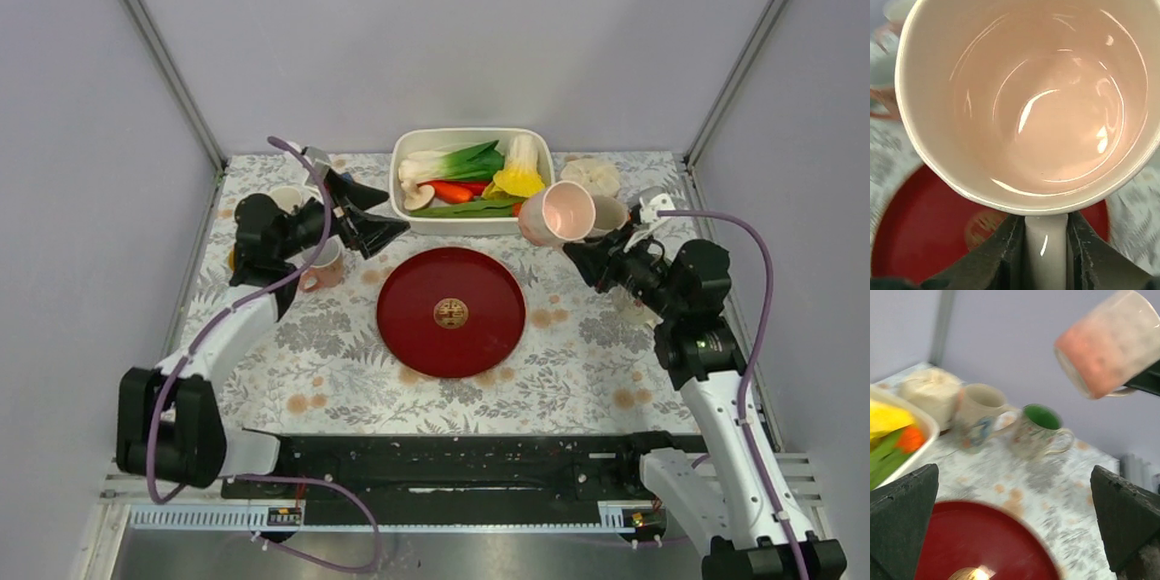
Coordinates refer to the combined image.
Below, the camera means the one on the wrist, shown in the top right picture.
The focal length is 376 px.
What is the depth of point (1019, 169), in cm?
14.7
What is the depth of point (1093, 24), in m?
0.136
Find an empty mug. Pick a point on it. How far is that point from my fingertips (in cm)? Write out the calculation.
Where the fingertips would meet: pixel (1045, 213), depth ≈ 14.9 cm
Empty mug: pixel (1040, 77), depth ≈ 15.0 cm
Forward = object depth - fingertip depth = 15.0 - 14.9 = 0.1 cm
Right of the fingertips ≈ -0.2 cm
Down from the fingertips ≈ -5.5 cm
Total distance = sqrt(forward^2 + right^2 + down^2) = sqrt(0.1^2 + (-0.2)^2 + (-5.5)^2) = 5.5 cm
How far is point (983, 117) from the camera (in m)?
0.146
